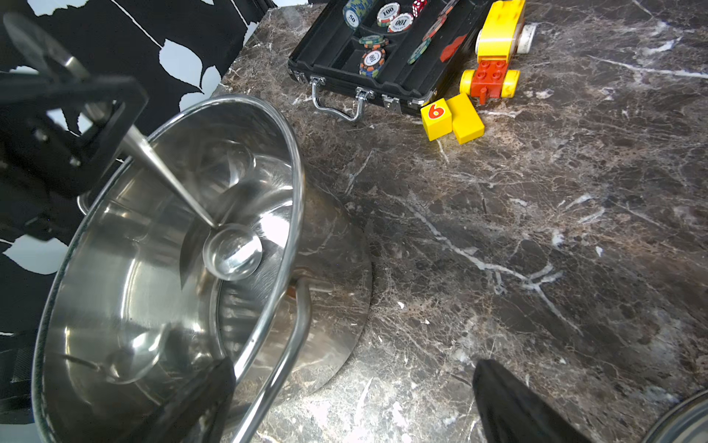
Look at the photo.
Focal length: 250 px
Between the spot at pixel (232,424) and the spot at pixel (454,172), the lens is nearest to the spot at pixel (232,424).
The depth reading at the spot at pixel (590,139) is 25.3 centimetres.
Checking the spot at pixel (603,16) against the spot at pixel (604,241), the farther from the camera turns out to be the spot at pixel (603,16).
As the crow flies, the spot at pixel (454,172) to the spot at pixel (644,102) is 18.4 centimetres.
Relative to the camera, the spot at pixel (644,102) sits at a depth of 24.7 centimetres.
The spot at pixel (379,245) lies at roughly 29.9 centimetres from the camera.
